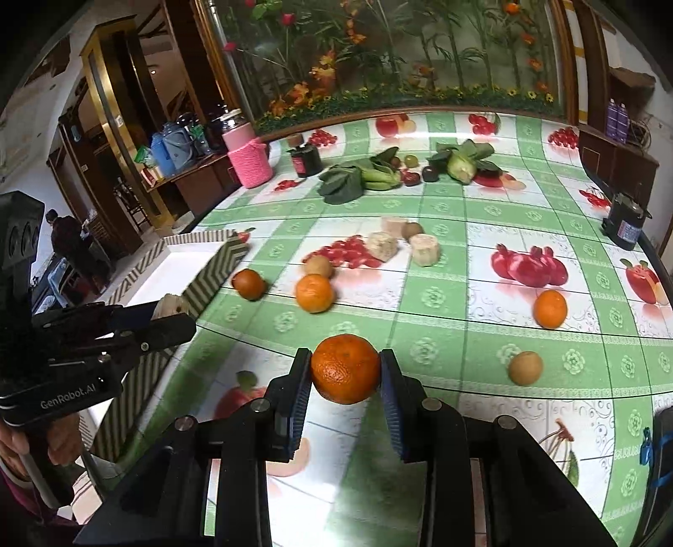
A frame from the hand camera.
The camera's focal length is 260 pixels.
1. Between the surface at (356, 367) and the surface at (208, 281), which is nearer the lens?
the surface at (356, 367)
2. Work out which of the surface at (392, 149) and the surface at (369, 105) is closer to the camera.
the surface at (392, 149)
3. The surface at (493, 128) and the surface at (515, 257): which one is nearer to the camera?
the surface at (515, 257)
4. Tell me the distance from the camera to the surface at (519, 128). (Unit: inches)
approx. 14.1 inches
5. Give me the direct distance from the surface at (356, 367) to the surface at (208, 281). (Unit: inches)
approx. 9.5 inches
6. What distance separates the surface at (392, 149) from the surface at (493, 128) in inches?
approx. 9.5 inches
